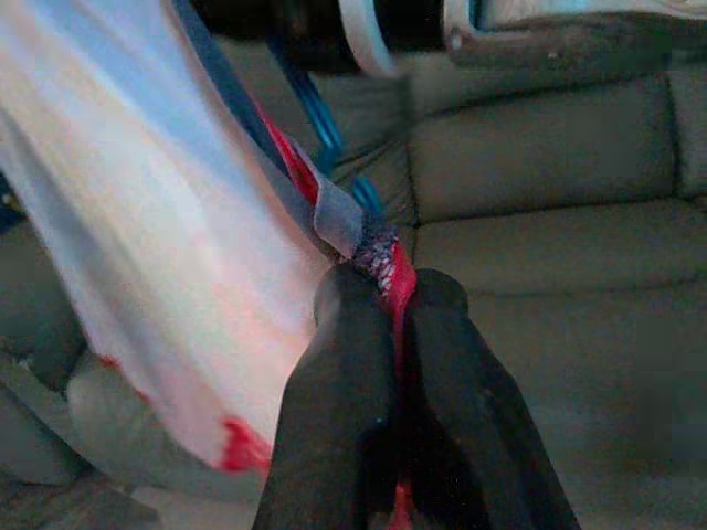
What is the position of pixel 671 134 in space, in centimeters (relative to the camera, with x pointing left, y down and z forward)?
(-59.0, -24.1, 81.9)

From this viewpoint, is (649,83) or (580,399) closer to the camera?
(580,399)

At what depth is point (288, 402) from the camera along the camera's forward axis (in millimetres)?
62

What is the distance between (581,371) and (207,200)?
0.50 meters

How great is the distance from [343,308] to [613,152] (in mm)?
930

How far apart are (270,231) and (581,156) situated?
880mm

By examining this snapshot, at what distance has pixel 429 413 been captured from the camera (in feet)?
0.19

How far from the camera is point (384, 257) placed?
8.4 centimetres

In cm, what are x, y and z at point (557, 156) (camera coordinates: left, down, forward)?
(-38.3, -20.3, 83.5)

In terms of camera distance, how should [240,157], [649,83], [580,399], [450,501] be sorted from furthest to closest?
[649,83]
[580,399]
[240,157]
[450,501]

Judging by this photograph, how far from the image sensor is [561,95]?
0.82 m

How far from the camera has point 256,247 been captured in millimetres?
108

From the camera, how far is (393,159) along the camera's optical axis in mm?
911

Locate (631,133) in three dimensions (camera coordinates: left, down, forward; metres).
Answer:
(-0.520, -0.245, 0.826)

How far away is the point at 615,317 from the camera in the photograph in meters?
0.54

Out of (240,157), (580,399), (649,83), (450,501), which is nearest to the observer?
(450,501)

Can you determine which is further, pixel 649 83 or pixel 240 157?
pixel 649 83

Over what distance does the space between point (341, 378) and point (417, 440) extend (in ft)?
0.04

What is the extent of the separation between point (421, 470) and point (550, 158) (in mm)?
884

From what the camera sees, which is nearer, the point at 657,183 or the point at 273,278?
the point at 273,278

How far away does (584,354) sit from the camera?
504 mm

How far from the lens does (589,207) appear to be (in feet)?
2.79

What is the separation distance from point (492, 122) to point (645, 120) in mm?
283
